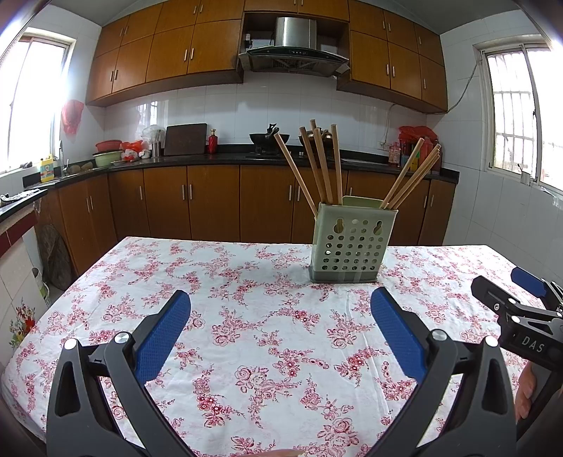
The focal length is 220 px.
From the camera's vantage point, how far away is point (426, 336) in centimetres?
6.3

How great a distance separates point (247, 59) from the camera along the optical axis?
1313 millimetres

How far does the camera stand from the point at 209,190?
1.42m

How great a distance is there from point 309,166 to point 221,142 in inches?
36.14

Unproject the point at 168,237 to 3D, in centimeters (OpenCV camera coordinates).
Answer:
(-87.8, 7.3, 152.9)

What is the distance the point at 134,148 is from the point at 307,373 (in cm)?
225.1

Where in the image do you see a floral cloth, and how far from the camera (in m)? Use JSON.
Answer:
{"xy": [274, 337], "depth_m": 0.246}

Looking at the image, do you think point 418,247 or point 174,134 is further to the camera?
point 174,134

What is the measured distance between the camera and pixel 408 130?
5.709 ft

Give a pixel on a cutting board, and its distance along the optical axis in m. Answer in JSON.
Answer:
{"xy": [185, 139], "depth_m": 1.726}

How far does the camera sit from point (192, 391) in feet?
0.52

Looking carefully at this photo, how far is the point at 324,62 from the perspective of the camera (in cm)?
132.6

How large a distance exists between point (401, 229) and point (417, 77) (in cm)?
145.1

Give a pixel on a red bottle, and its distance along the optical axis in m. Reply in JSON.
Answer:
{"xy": [212, 140], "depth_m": 1.739}

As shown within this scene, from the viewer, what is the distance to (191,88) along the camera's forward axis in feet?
5.29

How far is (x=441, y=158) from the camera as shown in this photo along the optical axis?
1.64 m

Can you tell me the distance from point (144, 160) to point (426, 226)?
2567 mm

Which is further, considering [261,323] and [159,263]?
[159,263]

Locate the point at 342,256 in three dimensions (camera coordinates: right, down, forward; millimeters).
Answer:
(102, 47, 346)
